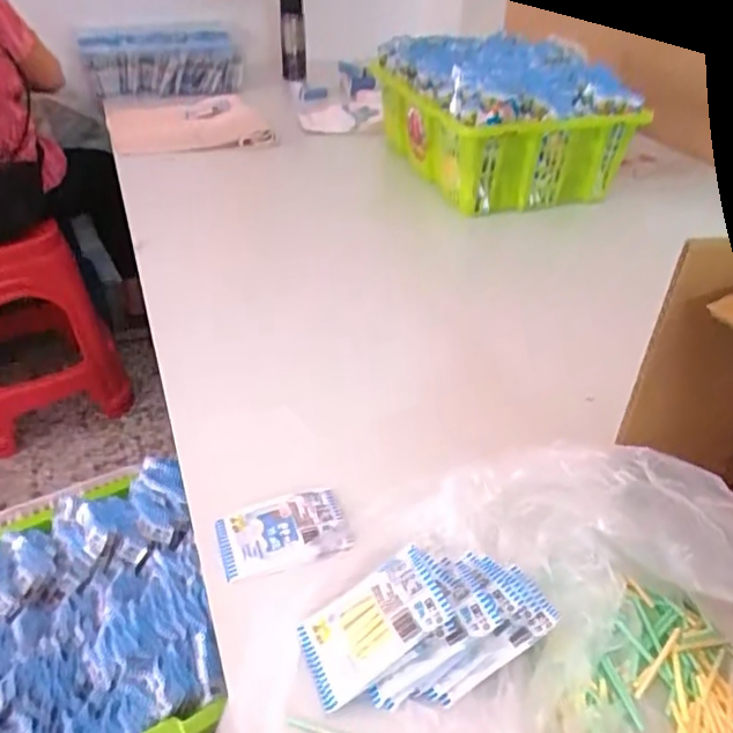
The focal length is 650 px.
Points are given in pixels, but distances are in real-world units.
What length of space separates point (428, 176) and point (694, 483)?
896 mm

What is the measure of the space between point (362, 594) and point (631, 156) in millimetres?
1000

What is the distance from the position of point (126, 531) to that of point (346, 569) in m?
0.373

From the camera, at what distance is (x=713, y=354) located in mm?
493

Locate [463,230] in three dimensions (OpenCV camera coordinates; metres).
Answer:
(0.172, -0.243, 1.163)

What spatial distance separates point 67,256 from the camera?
1.287 metres

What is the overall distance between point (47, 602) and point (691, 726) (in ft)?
2.123

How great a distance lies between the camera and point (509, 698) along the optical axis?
1.409ft

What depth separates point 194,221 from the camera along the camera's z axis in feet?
4.247

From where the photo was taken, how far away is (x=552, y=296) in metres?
1.233

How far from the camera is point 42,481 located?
1469mm

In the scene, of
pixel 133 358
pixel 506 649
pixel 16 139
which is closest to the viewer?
pixel 506 649

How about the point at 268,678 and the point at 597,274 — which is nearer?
the point at 268,678

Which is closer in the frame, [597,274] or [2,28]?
[2,28]

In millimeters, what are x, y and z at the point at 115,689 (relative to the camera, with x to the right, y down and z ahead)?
(-248, 319, 643)

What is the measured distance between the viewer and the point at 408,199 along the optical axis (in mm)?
1314

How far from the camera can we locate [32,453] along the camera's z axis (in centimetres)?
149.5

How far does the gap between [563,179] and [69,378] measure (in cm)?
113.1

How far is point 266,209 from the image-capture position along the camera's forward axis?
53.89 inches

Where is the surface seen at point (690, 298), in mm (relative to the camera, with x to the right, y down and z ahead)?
(225, -47, 452)

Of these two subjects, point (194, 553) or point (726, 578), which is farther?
point (194, 553)

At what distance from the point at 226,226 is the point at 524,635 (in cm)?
110.0

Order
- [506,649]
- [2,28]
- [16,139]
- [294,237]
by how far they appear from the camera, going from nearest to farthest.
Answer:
[506,649] < [2,28] < [16,139] < [294,237]
